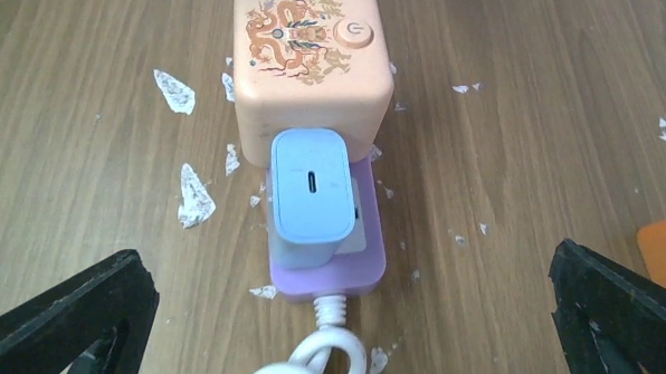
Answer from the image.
- how far is the tan cube @ x=312, y=66 in front of gripper along the direction its pointing
1. 4.5 centimeters 2. 12.3 centimeters 3. 7.4 centimeters 4. 20.4 centimeters
- 3
- Is the tan cube @ x=312, y=66 within 5 centimeters of the gripper's line of approach?
1. Yes 2. No
- 1
